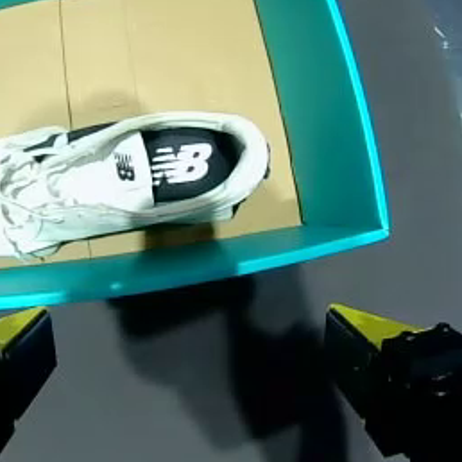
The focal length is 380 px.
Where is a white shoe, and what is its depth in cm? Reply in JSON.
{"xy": [90, 179], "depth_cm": 26.1}
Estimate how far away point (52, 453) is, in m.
0.316
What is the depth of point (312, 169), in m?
0.334
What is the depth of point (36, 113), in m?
0.348
